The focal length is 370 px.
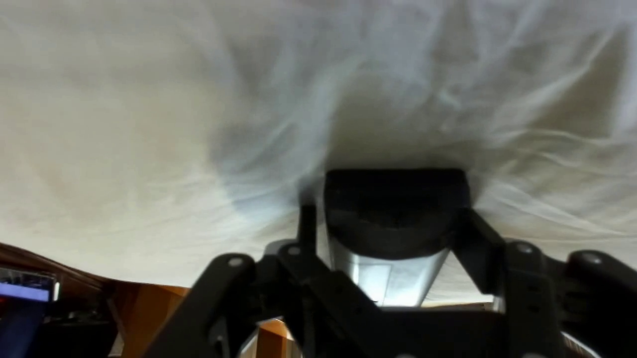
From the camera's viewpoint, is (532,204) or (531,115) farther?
(532,204)

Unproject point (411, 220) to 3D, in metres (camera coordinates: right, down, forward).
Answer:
(0.034, 0.014, 0.135)

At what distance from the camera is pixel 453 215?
135 mm

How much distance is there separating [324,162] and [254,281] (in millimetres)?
47

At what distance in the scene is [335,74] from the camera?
0.096 meters

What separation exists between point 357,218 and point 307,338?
4.7 cm

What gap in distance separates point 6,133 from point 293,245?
0.093m

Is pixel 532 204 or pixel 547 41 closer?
pixel 547 41

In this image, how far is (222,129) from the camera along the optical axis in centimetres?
11.1

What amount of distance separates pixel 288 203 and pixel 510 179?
0.087 metres

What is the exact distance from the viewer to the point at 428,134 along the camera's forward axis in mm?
117

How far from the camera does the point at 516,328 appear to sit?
78mm

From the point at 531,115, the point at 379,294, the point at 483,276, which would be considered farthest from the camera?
the point at 379,294

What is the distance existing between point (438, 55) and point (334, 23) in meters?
0.030

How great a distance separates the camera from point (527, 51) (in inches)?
3.96

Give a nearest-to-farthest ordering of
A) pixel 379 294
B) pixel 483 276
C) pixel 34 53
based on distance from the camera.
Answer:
pixel 34 53 < pixel 483 276 < pixel 379 294

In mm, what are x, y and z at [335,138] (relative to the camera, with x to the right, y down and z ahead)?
(5, -14, 119)

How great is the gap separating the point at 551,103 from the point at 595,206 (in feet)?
0.215

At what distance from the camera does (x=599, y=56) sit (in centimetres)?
10.3

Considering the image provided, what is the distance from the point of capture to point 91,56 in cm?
8.7

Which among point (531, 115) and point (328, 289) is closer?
point (328, 289)

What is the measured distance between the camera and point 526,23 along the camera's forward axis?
3.78 inches

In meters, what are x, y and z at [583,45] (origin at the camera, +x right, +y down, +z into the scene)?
(0.072, -0.037, 0.101)
